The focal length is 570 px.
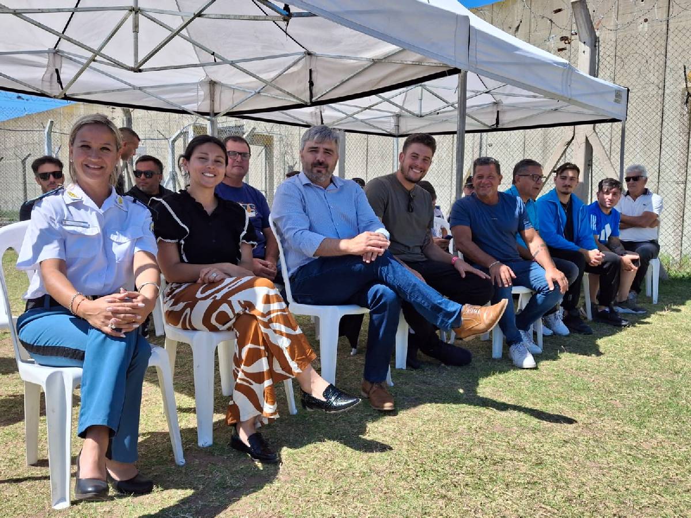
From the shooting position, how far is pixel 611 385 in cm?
320

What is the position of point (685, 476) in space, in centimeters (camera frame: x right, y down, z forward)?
(127, 81, 212)

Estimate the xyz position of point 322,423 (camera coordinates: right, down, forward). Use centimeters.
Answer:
(-11, 75, 260)

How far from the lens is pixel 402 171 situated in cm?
365

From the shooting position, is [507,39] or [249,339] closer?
[249,339]

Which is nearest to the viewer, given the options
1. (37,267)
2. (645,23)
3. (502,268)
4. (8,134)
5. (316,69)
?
(37,267)

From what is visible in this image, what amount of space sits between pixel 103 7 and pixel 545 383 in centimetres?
400

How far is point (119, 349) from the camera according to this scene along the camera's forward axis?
1874 mm

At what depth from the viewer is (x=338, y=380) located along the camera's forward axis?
326 cm

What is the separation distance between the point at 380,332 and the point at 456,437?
2.10 ft

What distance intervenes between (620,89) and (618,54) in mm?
2745

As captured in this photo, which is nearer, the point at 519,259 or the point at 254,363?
the point at 254,363

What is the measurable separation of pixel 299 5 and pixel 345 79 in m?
2.74

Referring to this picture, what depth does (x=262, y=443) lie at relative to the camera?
2242 mm

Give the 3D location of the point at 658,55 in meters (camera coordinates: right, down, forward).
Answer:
(4.15, -2.70, 7.50)

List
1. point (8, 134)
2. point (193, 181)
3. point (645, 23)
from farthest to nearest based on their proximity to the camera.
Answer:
point (8, 134), point (645, 23), point (193, 181)

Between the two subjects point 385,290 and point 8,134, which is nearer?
point 385,290

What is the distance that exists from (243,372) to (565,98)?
12.1 ft

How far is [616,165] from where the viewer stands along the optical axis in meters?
7.86

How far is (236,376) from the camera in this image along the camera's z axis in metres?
2.31

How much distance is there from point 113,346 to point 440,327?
1507mm

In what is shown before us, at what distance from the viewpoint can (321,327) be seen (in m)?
2.93

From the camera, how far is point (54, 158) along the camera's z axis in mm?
4375
